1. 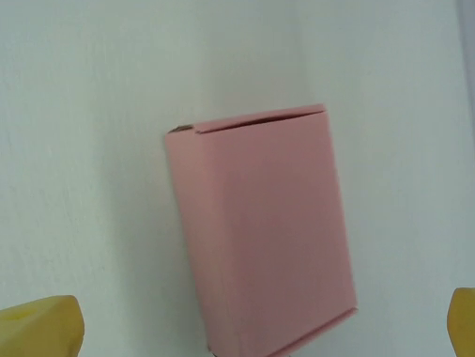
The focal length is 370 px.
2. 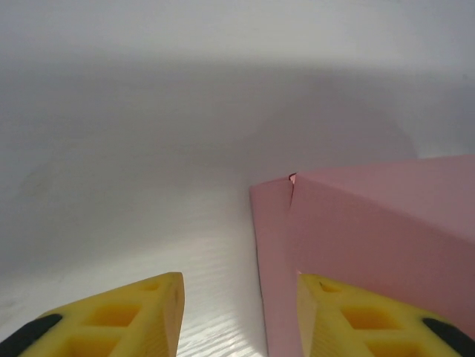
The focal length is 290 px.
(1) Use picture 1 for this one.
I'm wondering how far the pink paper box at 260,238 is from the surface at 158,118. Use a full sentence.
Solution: distance from the surface at 158,118 to the pink paper box at 260,238 is roughly 9.8 cm
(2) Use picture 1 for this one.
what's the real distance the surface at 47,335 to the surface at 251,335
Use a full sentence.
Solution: Measured in 3D, the distance from the surface at 47,335 to the surface at 251,335 is 14.4 cm.
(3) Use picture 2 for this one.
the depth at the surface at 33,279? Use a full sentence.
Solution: The scene depth at the surface at 33,279 is 12.2 cm.
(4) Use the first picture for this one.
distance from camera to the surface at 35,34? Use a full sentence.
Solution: Measured from the camera, the surface at 35,34 is 19.7 cm away.
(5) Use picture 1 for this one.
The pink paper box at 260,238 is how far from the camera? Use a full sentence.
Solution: Relative to the camera, the pink paper box at 260,238 sits at a depth of 20.9 cm.
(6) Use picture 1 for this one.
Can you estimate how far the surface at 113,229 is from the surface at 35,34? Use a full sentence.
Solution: Going straight from the surface at 35,34 to the surface at 113,229 covers 11.4 cm.
